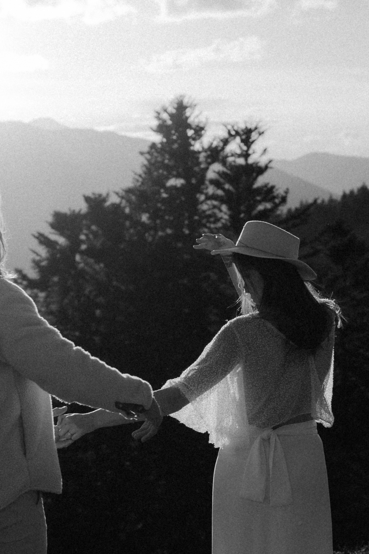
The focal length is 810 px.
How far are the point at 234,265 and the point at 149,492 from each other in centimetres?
2608

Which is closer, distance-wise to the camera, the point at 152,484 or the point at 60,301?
the point at 152,484

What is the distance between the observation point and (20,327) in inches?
94.1

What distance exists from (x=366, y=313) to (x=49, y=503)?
14812mm

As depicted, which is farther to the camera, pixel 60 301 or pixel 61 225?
pixel 61 225

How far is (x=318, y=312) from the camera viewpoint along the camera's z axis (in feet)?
10.9

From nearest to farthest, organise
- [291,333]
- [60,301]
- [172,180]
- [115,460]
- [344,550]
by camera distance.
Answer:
[291,333] → [344,550] → [115,460] → [60,301] → [172,180]

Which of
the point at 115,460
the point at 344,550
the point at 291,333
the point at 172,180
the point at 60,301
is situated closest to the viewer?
the point at 291,333

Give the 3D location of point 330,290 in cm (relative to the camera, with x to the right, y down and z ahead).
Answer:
(584, 54, 3246)

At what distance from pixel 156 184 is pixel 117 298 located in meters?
8.82

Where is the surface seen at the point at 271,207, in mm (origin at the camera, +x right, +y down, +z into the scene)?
(4415, -3498, 41058)

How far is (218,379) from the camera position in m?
3.33

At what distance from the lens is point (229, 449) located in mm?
3378

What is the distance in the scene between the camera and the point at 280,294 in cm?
331

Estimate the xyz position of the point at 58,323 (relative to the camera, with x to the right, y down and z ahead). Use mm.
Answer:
(-5070, 1869, 32703)

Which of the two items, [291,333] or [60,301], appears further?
[60,301]

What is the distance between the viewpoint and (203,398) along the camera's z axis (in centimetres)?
342

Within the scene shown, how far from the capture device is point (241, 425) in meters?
3.35

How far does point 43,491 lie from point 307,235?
1637 inches

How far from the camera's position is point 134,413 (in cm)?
260

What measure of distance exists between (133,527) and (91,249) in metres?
14.2

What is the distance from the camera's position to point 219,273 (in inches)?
1383

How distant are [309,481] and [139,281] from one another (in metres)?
31.9
